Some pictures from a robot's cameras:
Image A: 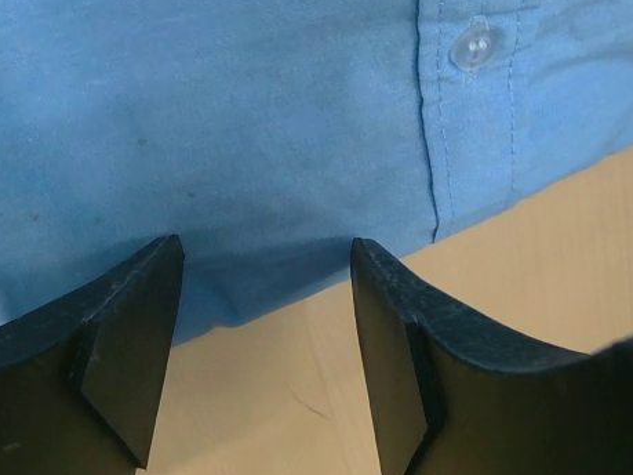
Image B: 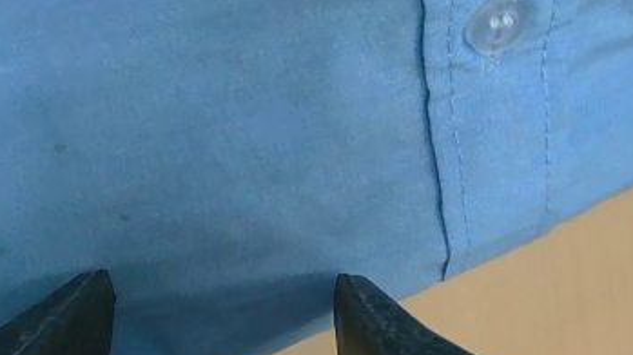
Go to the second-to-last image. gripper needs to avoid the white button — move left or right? Left
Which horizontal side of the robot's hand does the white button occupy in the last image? Right
